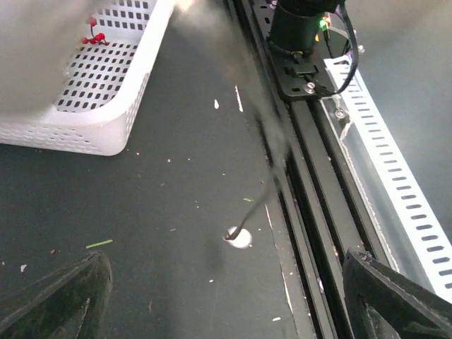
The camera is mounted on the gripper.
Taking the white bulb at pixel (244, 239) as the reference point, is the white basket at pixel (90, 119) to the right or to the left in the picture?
left

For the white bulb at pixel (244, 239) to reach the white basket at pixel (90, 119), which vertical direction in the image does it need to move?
up

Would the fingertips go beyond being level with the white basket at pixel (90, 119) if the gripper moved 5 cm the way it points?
No

